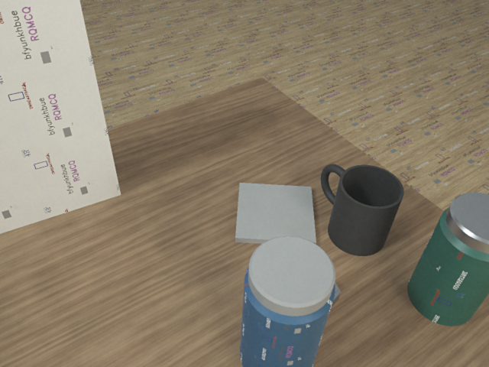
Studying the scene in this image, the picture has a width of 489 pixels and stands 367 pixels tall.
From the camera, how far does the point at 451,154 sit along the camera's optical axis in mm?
1640

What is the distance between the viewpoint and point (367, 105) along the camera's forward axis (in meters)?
1.851

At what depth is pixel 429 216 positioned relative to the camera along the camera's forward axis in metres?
0.570

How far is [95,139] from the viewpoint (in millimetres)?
507

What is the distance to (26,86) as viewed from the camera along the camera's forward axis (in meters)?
0.432

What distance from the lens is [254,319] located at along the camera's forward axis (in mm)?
341

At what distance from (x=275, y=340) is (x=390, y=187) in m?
0.251

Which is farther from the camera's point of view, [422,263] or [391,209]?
[391,209]

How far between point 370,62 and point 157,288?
1.909 metres

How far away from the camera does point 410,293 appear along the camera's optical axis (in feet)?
1.543

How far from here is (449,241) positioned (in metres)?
0.395

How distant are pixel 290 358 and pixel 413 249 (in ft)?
0.801

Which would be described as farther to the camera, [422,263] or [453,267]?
[422,263]

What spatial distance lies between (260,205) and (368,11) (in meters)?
2.348

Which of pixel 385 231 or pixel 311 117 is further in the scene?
pixel 311 117

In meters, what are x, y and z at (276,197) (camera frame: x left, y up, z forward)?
(-0.040, -0.018, 0.573)

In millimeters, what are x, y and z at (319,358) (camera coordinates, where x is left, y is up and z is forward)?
(-72, -167, 428)
